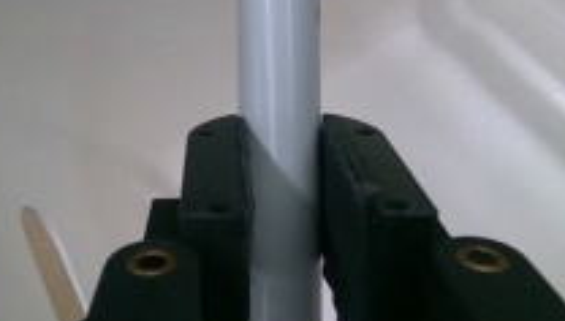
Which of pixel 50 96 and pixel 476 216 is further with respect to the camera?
pixel 476 216

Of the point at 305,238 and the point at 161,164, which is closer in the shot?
the point at 305,238

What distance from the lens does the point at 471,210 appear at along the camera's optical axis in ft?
0.865

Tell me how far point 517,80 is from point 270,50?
0.725ft

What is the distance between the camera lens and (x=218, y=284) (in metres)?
0.072

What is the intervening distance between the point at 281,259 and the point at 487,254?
3.2 cm

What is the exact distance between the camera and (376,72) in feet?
0.951

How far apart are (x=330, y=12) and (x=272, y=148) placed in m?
0.188

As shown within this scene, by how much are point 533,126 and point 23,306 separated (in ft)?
0.734

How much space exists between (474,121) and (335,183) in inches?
8.23

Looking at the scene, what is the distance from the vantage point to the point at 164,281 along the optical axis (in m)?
0.064

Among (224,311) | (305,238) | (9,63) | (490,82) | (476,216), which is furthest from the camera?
(490,82)

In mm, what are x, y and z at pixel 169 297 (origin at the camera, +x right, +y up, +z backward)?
(-12, -14, -62)

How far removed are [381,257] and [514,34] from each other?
9.77 inches

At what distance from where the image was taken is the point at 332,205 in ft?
0.293

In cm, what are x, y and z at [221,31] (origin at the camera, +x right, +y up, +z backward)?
(-2.5, 5.3, -23.8)

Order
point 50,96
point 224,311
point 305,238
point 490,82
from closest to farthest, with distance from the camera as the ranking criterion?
point 224,311 → point 305,238 → point 50,96 → point 490,82

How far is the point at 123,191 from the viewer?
26.6 cm

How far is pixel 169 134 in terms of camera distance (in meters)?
0.269

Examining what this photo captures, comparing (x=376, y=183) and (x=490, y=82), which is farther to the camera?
(x=490, y=82)

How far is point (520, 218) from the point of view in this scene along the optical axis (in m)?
0.259

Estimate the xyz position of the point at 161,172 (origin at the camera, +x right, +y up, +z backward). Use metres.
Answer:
(-0.058, -0.006, -0.280)

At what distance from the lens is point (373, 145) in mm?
89
